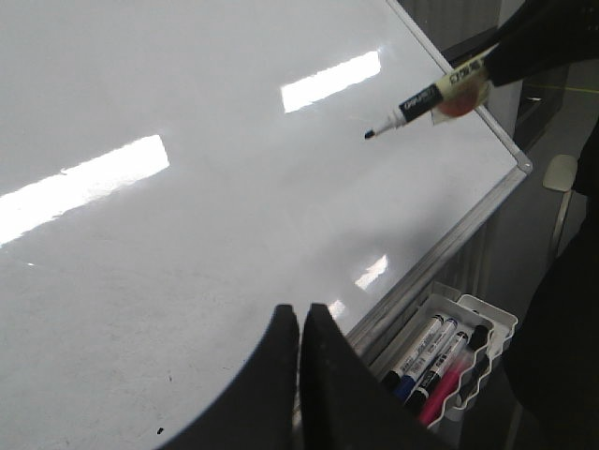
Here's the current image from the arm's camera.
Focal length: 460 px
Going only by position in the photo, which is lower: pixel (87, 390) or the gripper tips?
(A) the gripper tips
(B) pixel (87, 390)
B
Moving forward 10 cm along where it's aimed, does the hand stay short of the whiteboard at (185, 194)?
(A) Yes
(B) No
A
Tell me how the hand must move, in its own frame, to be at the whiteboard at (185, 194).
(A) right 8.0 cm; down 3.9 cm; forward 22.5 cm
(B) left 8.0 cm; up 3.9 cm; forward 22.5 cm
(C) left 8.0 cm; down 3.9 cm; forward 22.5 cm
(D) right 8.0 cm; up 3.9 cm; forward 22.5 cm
C
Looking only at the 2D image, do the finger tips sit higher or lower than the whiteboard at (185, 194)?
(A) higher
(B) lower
B
